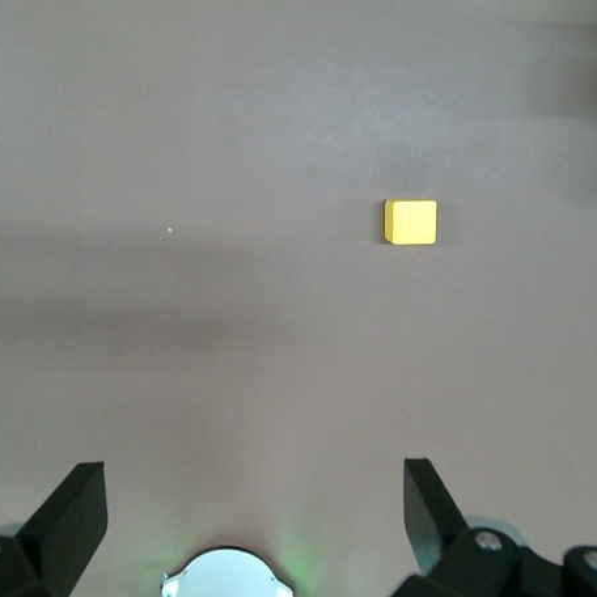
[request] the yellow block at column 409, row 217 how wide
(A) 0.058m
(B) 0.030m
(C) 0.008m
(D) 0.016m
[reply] A
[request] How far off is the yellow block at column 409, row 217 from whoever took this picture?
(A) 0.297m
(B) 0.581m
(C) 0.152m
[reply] B
